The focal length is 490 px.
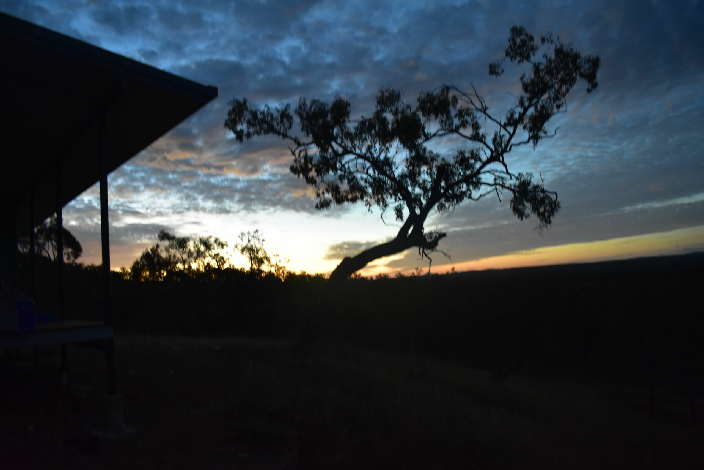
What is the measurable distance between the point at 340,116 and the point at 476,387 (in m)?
7.36

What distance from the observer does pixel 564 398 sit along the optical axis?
35.8 ft

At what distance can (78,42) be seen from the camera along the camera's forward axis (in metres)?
4.51

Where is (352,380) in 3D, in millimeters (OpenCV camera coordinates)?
(12, 2429, 8219)

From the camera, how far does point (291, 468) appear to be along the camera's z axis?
4.45 meters

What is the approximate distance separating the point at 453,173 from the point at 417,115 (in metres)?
1.79

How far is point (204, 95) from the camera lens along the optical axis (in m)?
5.32

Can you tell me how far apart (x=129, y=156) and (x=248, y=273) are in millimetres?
22396

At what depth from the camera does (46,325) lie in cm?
617

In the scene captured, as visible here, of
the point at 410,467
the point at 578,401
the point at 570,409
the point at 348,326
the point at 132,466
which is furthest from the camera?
the point at 348,326

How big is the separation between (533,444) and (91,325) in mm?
5111

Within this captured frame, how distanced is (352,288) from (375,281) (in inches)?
66.0

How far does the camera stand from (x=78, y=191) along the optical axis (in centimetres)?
996

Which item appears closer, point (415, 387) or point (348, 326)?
point (415, 387)

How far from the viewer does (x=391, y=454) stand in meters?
5.00

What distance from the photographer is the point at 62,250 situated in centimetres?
672

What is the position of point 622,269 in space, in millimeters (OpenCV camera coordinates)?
(27626, 3536, 50125)

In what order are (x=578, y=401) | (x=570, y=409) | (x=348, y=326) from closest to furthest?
1. (x=570, y=409)
2. (x=578, y=401)
3. (x=348, y=326)

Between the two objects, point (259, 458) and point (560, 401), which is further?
point (560, 401)

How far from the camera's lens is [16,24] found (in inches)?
164

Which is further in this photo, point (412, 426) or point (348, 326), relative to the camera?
point (348, 326)

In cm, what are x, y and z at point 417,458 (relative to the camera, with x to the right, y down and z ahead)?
(66, 228, 500)

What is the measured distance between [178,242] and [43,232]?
300 inches
